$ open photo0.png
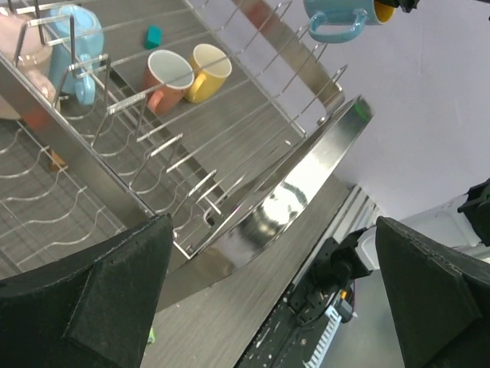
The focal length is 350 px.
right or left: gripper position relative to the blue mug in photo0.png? left
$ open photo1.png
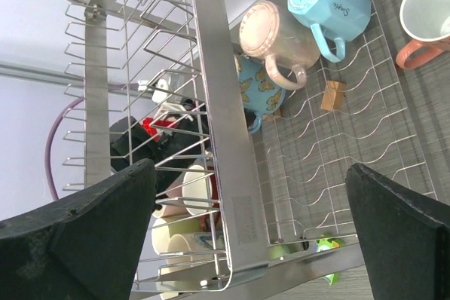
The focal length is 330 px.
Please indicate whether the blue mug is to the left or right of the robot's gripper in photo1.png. right
